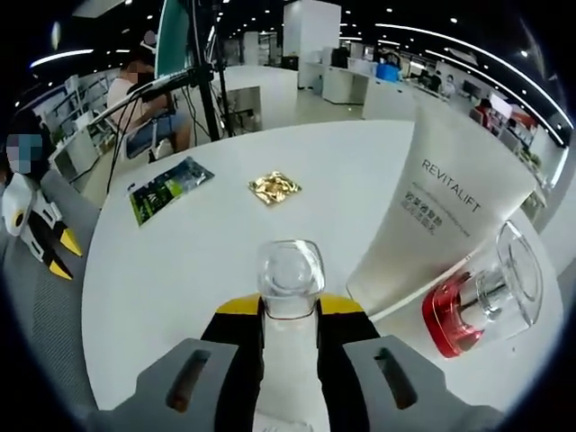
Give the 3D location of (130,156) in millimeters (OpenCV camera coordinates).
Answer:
(-1251, -442, 1055)

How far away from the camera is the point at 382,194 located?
289 mm

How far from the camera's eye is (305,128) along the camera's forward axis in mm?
458

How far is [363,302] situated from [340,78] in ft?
11.894

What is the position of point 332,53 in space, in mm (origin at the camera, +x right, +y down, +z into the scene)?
(778, -2876, 2489)

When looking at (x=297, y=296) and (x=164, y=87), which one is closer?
(x=297, y=296)

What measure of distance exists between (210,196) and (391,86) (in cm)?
262.9

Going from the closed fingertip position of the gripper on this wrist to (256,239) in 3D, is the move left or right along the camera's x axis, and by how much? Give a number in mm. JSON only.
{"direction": "left", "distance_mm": 52}

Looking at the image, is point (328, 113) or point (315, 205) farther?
point (328, 113)

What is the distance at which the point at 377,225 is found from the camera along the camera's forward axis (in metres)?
0.245

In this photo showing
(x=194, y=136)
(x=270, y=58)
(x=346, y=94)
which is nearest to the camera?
(x=194, y=136)

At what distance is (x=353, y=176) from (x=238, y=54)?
5.338 m

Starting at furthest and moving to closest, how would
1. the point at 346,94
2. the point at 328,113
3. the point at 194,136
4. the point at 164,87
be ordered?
the point at 346,94
the point at 328,113
the point at 194,136
the point at 164,87

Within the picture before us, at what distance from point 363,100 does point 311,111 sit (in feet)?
4.173

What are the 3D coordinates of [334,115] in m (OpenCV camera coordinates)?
(0.680, -1.471, 2.577)

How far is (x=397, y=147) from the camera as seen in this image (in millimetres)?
420

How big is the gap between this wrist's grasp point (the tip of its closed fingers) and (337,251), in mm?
101

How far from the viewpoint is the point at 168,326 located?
14.5 cm

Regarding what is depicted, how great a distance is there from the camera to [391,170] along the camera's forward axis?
34.1 cm

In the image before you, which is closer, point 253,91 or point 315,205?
point 315,205

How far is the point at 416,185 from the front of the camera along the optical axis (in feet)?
0.231

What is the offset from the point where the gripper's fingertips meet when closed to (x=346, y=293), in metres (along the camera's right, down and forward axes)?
(0.049, 0.031, 0.054)

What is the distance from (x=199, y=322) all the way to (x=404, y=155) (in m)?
0.512

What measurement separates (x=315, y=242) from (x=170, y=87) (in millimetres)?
526

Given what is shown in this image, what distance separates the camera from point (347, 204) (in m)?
0.272

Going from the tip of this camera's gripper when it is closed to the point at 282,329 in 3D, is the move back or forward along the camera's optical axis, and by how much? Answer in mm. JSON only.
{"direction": "forward", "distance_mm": 30}

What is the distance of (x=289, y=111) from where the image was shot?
1794 mm
